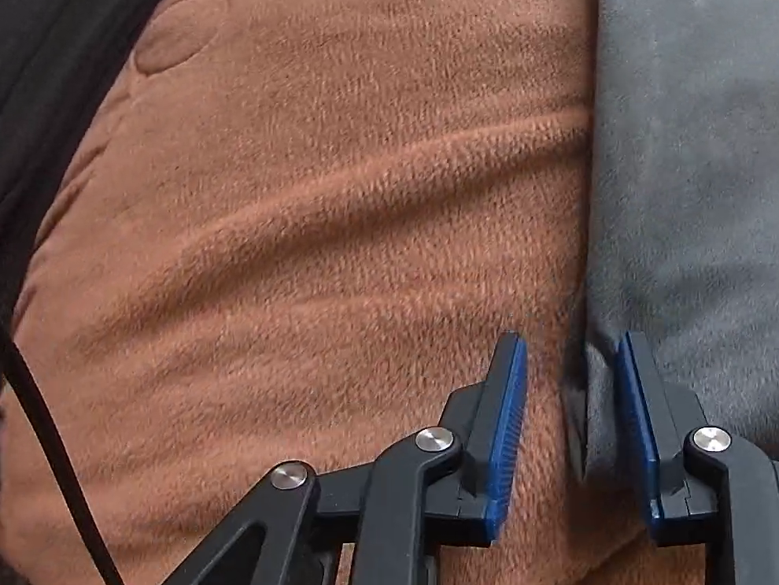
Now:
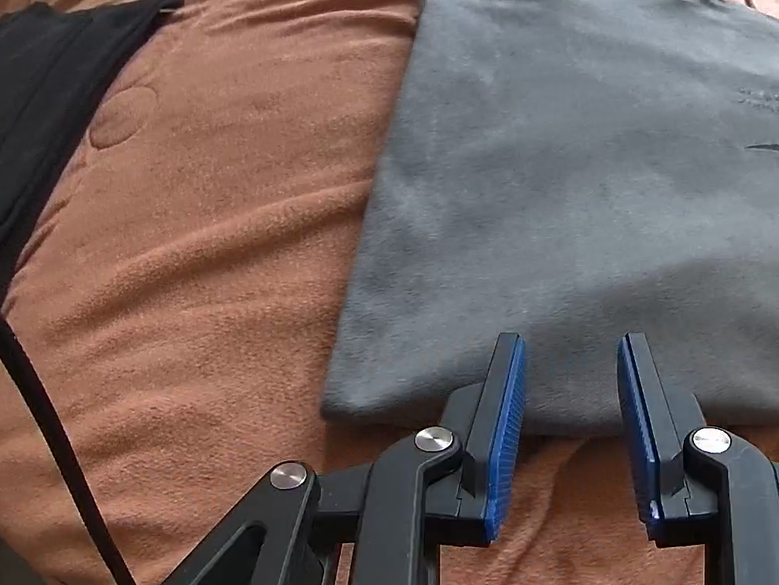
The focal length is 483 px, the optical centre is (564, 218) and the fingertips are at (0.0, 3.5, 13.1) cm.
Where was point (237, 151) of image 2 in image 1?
[361, 67]
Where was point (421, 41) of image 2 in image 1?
out of view
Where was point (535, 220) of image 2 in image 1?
out of view
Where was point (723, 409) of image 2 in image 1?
out of view
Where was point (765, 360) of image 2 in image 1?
out of view
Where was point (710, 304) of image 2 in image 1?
out of view
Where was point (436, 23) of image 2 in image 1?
out of view
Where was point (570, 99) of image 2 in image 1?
out of view
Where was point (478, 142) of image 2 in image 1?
[709, 75]
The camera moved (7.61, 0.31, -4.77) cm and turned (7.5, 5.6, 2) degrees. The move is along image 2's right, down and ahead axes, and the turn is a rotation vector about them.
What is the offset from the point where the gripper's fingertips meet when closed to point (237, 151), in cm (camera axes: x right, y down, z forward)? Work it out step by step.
In image 1: (361, 67)
Lens distortion: too large to triangulate
Estimated depth: about 20.3 cm
Right of the camera: about -16.6 cm
Down from the camera: about -3.4 cm
Offset = (right, down, depth) - fingertips = (-16.6, -3.4, 20.3) - (0.0, 3.5, 13.1) = (-16.6, -6.9, 7.2) cm
Is that point where the fingertips would close? no
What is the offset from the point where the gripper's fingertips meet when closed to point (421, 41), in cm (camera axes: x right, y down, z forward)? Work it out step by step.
In image 1: out of view, so can't triangulate
Estimated depth: about 24.4 cm
Right of the camera: about -7.8 cm
Down from the camera: about -9.7 cm
Offset = (right, down, depth) - fingertips = (-7.8, -9.7, 24.4) - (0.0, 3.5, 13.1) = (-7.8, -13.2, 11.3) cm
Is that point where the fingertips would close? no
